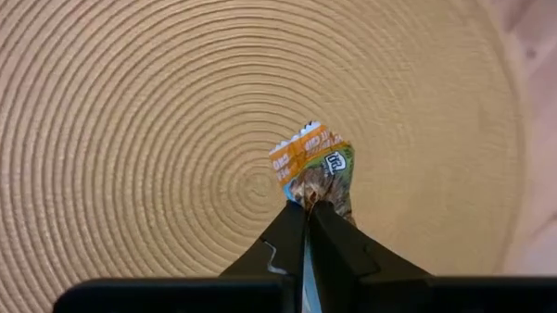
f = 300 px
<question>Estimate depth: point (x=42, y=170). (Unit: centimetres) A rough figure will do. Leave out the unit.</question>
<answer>16</answer>
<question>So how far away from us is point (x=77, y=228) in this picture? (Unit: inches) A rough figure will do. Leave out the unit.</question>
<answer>7</answer>
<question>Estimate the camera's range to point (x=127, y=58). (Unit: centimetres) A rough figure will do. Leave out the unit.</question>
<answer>16</answer>
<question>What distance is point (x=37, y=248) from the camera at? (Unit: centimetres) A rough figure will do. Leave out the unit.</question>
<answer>17</answer>
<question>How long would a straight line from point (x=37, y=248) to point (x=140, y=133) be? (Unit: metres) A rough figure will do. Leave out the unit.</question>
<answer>0.09</answer>
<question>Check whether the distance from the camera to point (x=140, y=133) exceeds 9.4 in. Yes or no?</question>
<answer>no</answer>
